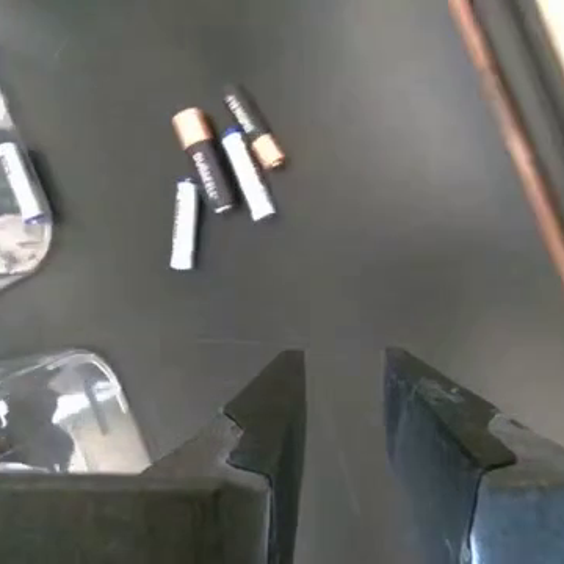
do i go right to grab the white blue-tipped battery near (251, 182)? no
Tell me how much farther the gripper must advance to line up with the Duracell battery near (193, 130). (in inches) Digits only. 6.0
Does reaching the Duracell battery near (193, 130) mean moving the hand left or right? left
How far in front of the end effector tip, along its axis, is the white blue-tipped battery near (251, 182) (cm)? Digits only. 14.0
